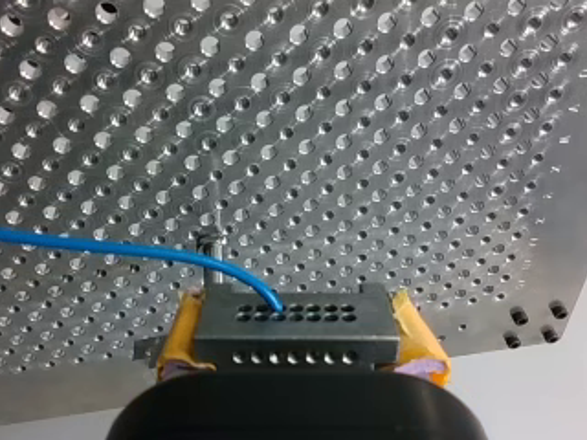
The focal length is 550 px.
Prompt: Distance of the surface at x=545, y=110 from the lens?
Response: 29.6 cm

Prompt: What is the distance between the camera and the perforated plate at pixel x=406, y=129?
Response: 29.2 cm

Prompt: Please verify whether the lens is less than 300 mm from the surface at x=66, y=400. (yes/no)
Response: No

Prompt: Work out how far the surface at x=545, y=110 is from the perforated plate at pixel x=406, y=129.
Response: 7.4 cm

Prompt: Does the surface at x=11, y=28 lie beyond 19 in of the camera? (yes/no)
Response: No

